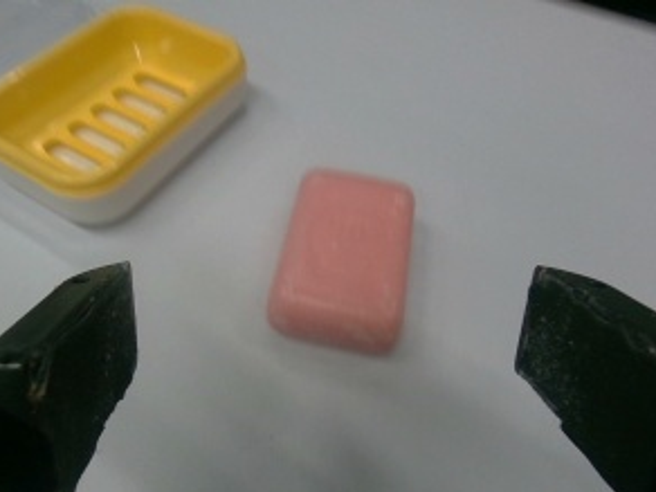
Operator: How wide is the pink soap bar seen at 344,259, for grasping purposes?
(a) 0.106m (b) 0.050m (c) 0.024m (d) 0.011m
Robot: (b)
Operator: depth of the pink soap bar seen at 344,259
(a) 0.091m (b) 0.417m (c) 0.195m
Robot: (c)
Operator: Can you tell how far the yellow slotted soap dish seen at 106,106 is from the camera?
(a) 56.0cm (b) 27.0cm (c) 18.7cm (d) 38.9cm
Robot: (b)
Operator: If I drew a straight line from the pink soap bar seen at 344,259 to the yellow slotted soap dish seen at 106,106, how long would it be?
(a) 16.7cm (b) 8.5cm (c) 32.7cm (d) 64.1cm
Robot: (a)
